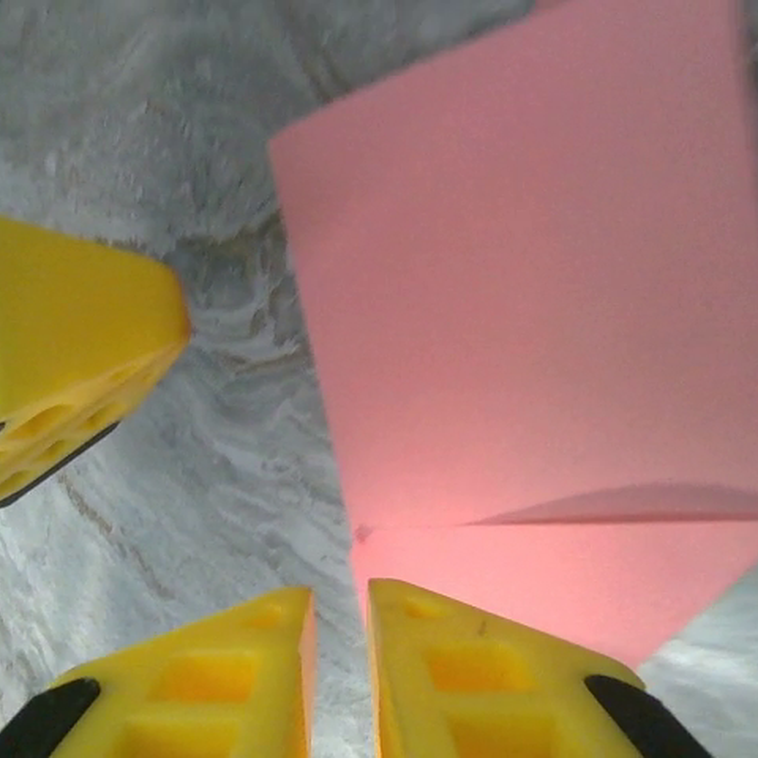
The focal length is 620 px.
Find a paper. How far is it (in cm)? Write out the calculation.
Location: (528, 220)
Opposite edges: (498, 33), (587, 639)
Apparent size = sqrt((587 - 498)**2 + (639 - 33)**2) = 613 px
Real size ~ 13.3 cm
Depth = focal length * real size / apparent size = 620 * 13.3 / 613 = 13.5 cm
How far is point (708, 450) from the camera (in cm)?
11.3
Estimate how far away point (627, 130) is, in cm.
11.6
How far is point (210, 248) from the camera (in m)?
0.211
